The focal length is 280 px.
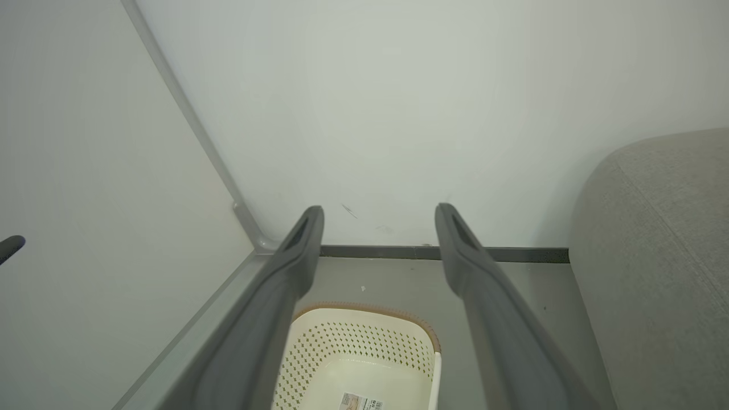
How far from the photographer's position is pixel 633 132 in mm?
433

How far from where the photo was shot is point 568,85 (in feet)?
1.395

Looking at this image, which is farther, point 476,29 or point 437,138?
point 437,138

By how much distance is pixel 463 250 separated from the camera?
0.084m

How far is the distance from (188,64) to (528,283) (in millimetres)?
892

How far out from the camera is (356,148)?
0.607m

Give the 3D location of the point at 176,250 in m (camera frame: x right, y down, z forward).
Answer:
(-0.439, 0.114, 0.647)

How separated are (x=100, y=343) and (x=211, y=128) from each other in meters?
0.506

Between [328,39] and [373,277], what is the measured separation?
553 mm

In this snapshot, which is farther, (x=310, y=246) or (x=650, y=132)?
(x=650, y=132)

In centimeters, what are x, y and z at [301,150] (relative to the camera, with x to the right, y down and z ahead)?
(-14.8, -11.8, 65.6)

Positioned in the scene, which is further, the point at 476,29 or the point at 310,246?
the point at 476,29

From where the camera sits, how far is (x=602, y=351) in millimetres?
361

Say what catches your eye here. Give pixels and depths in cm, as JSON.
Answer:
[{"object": "seat", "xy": [655, 238], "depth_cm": 27.5}, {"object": "basket", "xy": [359, 353], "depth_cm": 55.9}]

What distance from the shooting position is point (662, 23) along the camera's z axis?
34.8 centimetres

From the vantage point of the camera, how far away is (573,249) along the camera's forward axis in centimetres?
48.1

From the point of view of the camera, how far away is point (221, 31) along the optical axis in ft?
1.786
